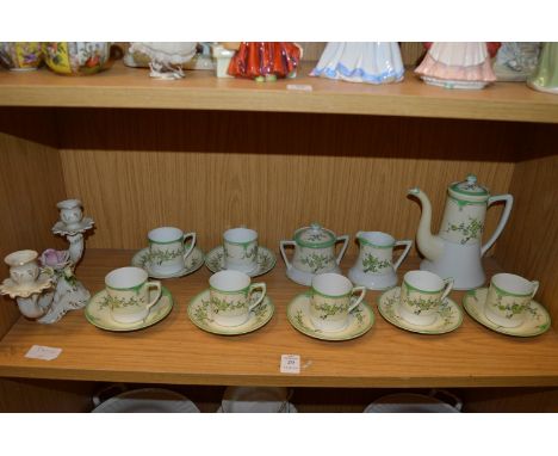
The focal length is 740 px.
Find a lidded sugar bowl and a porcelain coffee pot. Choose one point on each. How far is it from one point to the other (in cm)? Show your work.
Lidded sugar bowl: at (312, 253), depth ≈ 112.3 cm
Porcelain coffee pot: at (459, 233), depth ≈ 110.1 cm
Gap across the image ≈ 21.9 cm
Depth gap = 112.3 - 110.1 = 2.2 cm
Straight-line distance = √(gap across the image² + depth gap²) = √(21.9² + 2.2²) = 22.0 cm
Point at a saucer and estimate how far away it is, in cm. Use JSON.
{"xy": [436, 327], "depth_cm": 104.2}
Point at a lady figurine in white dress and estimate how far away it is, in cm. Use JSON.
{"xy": [361, 62], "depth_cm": 92.6}
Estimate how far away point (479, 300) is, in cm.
109.1
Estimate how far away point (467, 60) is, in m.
0.91
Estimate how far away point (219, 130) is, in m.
1.12
